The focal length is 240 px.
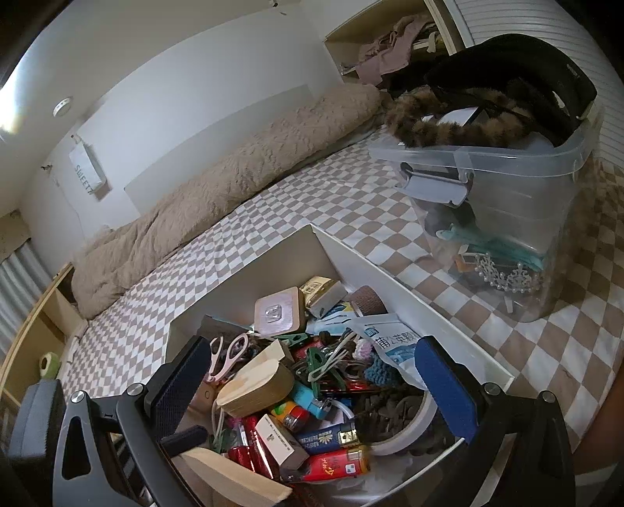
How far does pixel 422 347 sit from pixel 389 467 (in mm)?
128

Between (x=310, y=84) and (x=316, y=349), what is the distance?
140.4 cm

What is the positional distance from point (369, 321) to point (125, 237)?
1.210 m

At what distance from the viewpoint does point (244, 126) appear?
1.068 metres

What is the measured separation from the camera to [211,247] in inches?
29.60

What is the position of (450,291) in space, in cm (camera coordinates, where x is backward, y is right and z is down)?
(-28.7, 18.3, 3.2)

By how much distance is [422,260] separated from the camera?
0.349 meters

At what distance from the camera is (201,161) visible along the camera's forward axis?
106.8cm

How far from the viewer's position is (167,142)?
949 mm

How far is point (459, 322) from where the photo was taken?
0.247m

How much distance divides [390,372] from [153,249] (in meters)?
1.074

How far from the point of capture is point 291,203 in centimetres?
73.4

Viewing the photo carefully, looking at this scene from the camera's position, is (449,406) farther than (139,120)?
No

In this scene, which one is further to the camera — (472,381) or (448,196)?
(448,196)

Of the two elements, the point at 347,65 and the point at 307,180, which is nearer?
the point at 307,180

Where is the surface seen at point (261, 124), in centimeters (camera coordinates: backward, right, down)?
(-109.5, -28.2, -76.2)

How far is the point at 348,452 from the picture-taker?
0.439 ft

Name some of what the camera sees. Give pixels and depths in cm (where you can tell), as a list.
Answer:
- clear plastic bin (507, 218)
- beige blanket (234, 175): 88.0 cm
